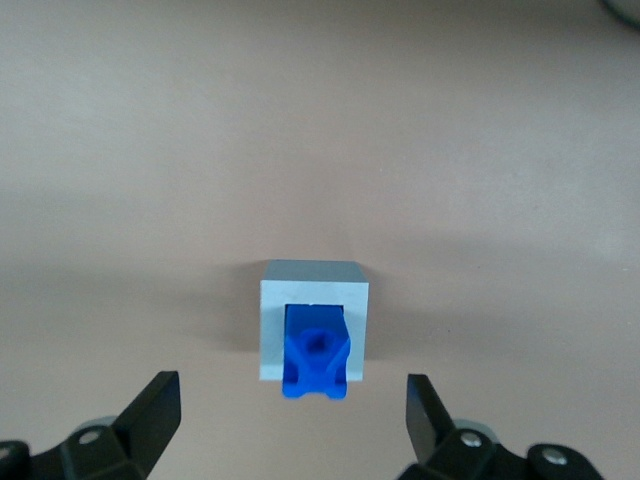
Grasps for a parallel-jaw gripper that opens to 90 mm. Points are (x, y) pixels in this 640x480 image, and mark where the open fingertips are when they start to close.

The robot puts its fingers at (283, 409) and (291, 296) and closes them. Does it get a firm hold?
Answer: Yes

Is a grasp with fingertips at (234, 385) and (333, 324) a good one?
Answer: No

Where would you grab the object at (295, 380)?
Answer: [[253, 366], [371, 360]]

